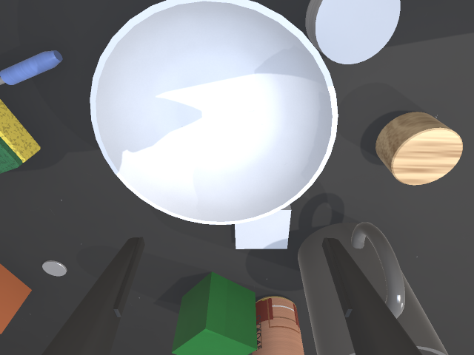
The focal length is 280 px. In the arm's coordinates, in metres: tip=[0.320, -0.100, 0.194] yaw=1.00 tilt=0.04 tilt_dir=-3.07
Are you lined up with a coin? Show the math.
Coin: pixel (54, 268)
Going straight down, the gripper lands at: (238, 116)
Error right in the picture ≈ -0.191 m
Error up in the picture ≈ -0.173 m
Picture right, in the arm's axes = (cos(yaw), sin(yaw)) = (cos(1.00), sin(1.00)) = (0.540, 0.841)
Picture up, in the arm's axes = (-sin(yaw), cos(yaw)) = (-0.841, 0.540)
Move = error right · picture right + error up · picture up = -0.191 · (0.540, 0.841) + (-0.173) · (-0.841, 0.540) = (0.042, -0.254) m
Goal = tip + move = (0.320, -0.100) + (0.042, -0.254) = (0.362, -0.354) m
Distance to move = √(0.042² + (-0.254)²) = 0.257 m
Lined up (within 0.02 m)? 0.257 ≥ 0.02, so no
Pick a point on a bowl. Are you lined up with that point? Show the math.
Bowl: pixel (213, 109)
Going straight down, the gripper lands at: (238, 116)
Error right in the picture ≈ -0.017 m
Error up in the picture ≈ 0.004 m
Picture right, in the arm's axes = (cos(yaw), sin(yaw)) = (cos(1.00), sin(1.00)) = (0.540, 0.841)
Picture up, in the arm's axes = (-sin(yaw), cos(yaw)) = (-0.841, 0.540)
Move = error right · picture right + error up · picture up = -0.017 · (0.540, 0.841) + 0.004 · (-0.841, 0.540) = (-0.013, -0.012) m
Goal = tip + move = (0.320, -0.100) + (-0.013, -0.012) = (0.307, -0.112) m
Distance to move = √((-0.013)² + (-0.012)²) = 0.018 m
Lined up (within 0.02 m)? 0.018 < 0.02, so yes
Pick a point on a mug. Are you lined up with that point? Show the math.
Mug: pixel (368, 261)
Going straight down, the gripper lands at: (238, 116)
Error right in the picture ≈ 0.103 m
Error up in the picture ≈ -0.101 m
Picture right, in the arm's axes = (cos(yaw), sin(yaw)) = (cos(1.00), sin(1.00)) = (0.540, 0.841)
Picture up, in the arm's axes = (-sin(yaw), cos(yaw)) = (-0.841, 0.540)
Move = error right · picture right + error up · picture up = 0.103 · (0.540, 0.841) + (-0.101) · (-0.841, 0.540) = (0.141, 0.032) m
Goal = tip + move = (0.320, -0.100) + (0.141, 0.032) = (0.461, -0.068) m
Distance to move = √(0.141² + 0.032²) = 0.145 m
Lined up (within 0.02 m)? 0.145 ≥ 0.02, so no
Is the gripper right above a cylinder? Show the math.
Cylinder: pixel (351, 27)
Going straight down, the gripper lands at: (238, 116)
Error right in the picture ≈ 0.056 m
Error up in the picture ≈ 0.057 m
Picture right, in the arm's axes = (cos(yaw), sin(yaw)) = (cos(1.00), sin(1.00)) = (0.540, 0.841)
Picture up, in the arm's axes = (-sin(yaw), cos(yaw)) = (-0.841, 0.540)
Move = error right · picture right + error up · picture up = 0.056 · (0.540, 0.841) + 0.057 · (-0.841, 0.540) = (-0.018, 0.078) m
Goal = tip + move = (0.320, -0.100) + (-0.018, 0.078) = (0.302, -0.022) m
Distance to move = √((-0.018)² + 0.078²) = 0.080 m
Lined up (within 0.02 m)? 0.080 ≥ 0.02, so no
